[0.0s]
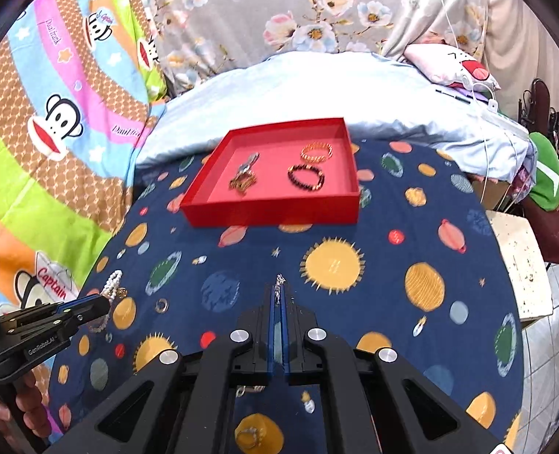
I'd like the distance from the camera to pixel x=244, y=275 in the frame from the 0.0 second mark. About 25.9 cm
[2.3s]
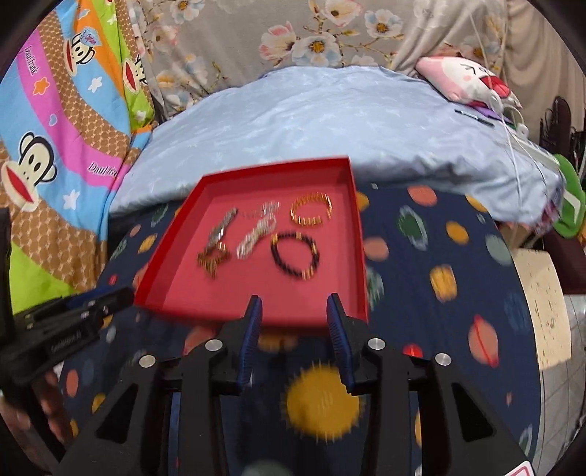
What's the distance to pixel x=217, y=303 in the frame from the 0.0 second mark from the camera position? About 24.1 cm
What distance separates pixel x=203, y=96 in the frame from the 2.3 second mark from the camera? About 90.3 cm
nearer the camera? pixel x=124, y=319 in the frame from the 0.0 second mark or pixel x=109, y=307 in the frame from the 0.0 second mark Pixel x=109, y=307 in the frame from the 0.0 second mark
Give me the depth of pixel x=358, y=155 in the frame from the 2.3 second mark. About 33.0 cm
